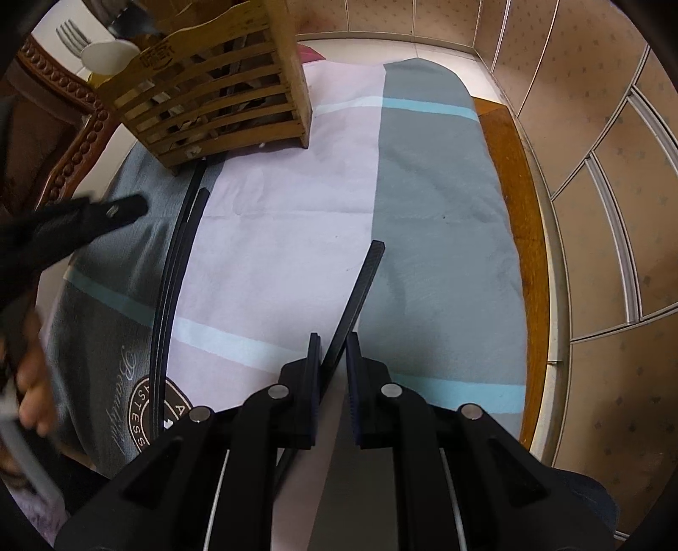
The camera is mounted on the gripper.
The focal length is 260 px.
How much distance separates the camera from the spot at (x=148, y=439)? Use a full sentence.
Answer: The spot at (x=148, y=439) has a depth from the camera of 4.7 inches.
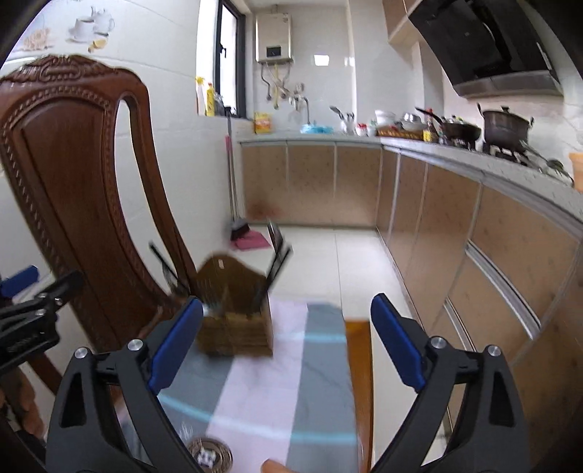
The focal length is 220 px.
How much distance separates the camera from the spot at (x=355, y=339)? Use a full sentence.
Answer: The spot at (x=355, y=339) has a depth from the camera of 16.0 inches.
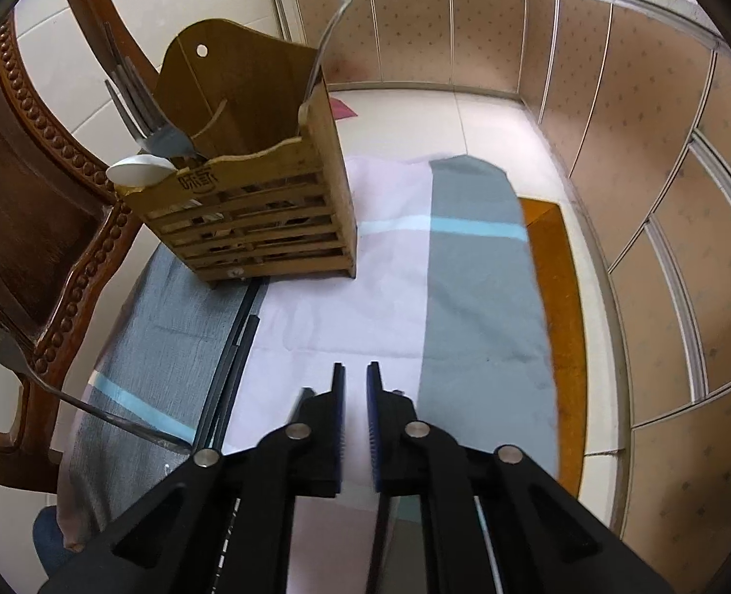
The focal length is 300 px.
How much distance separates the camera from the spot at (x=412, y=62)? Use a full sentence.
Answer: The spot at (x=412, y=62) has a depth from the camera of 46.6 inches.
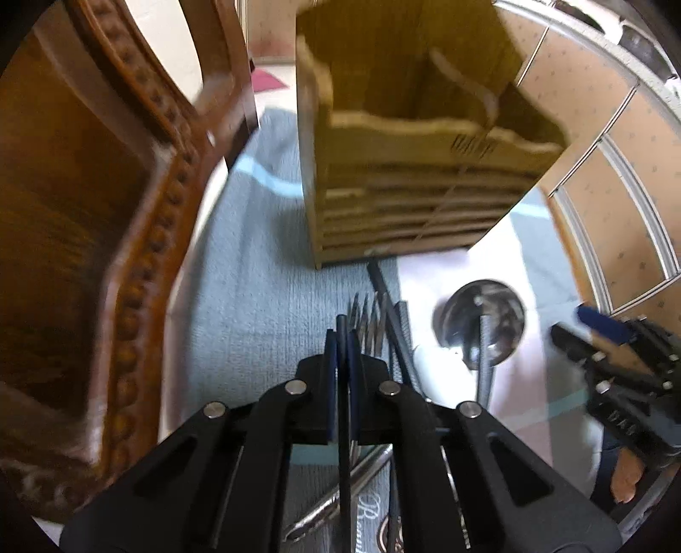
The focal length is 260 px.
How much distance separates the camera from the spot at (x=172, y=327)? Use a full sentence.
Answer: The spot at (x=172, y=327) has a depth from the camera of 5.4 inches.
